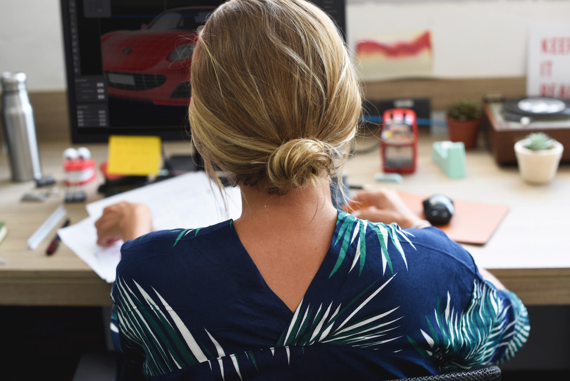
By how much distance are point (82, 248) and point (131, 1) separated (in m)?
0.57

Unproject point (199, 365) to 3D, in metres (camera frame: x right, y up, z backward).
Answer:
(-0.11, -0.23, -0.74)

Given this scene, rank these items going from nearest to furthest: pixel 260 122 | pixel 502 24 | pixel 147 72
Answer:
pixel 260 122 → pixel 147 72 → pixel 502 24

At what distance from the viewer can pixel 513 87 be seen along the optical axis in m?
1.67

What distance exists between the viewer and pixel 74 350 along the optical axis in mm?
1559

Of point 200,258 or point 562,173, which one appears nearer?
point 200,258

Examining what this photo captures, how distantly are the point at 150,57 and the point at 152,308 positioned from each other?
74 centimetres

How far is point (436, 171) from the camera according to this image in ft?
4.68

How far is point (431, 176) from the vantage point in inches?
55.1

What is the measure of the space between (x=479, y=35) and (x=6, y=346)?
1608mm

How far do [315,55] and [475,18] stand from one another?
1122mm

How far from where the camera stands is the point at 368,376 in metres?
0.73

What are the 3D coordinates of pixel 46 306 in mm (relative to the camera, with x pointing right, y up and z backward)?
(-660, -320, -1566)

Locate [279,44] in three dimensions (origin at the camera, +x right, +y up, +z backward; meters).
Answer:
(-0.01, 0.17, -0.68)

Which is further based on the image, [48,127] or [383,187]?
[48,127]

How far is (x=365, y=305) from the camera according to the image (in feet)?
2.32

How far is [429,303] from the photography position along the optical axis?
743mm

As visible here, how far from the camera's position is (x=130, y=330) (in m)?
0.80

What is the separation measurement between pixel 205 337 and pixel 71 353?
39.7 inches

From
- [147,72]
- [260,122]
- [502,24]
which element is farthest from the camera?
[502,24]

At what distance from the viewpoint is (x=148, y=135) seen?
1366 mm

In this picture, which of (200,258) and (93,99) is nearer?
(200,258)

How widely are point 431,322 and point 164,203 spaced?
0.69 meters
